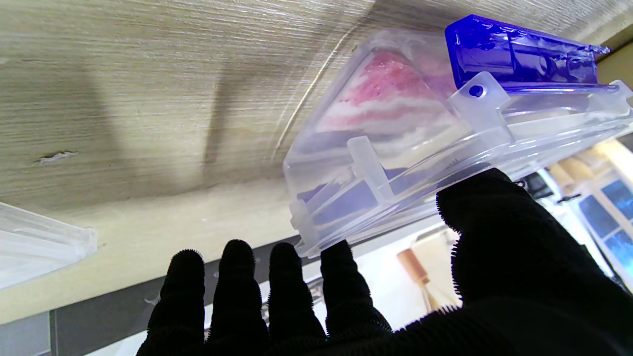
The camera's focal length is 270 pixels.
Can you tell how far the spot at (135, 230) is from the camera, in inches? Round it. -> Approx. 8 inches.
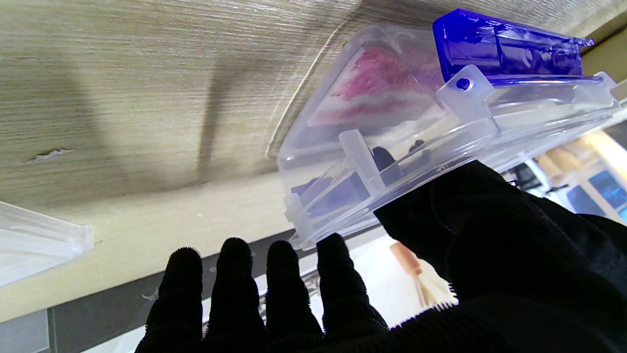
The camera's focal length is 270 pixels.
Can you tell how far the spot at (160, 100) is from the camera, in inches? Round it. -> Approx. 4 inches.
